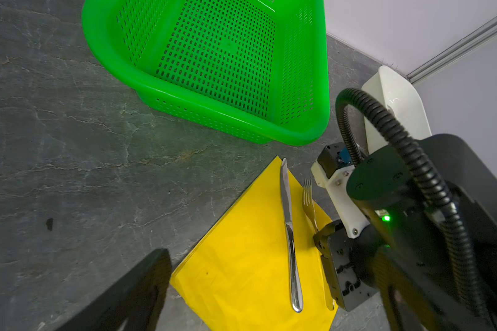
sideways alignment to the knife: 3.3 centimetres right.
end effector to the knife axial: 14.2 centimetres.
